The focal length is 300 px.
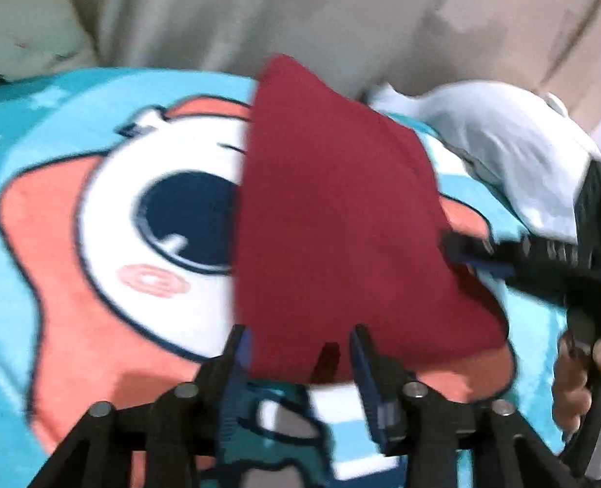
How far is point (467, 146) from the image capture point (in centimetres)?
37.4

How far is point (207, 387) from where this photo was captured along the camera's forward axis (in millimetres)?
78

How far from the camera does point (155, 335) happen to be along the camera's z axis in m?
0.172

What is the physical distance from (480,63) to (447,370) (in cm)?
45.0

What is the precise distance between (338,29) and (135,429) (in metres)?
0.437

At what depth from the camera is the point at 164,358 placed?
0.167m

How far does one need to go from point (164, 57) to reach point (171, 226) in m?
0.304

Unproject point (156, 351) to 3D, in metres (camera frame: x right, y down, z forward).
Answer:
(-0.092, 0.068, 0.167)

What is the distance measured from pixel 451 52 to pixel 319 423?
49.9 cm

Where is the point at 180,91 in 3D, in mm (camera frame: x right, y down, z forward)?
(-138, -176, 294)

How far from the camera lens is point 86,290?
6.68 inches

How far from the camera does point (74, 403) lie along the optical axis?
0.130m

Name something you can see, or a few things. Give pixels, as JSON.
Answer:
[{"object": "cartoon blanket", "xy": [10, 228]}, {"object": "red cloth", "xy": [341, 238]}]

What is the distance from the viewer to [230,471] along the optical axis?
0.471 feet

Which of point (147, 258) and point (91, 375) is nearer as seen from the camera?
point (91, 375)

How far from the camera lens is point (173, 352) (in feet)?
0.560

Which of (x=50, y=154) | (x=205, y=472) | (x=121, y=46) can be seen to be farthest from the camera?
(x=121, y=46)

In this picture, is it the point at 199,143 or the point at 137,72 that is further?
the point at 137,72
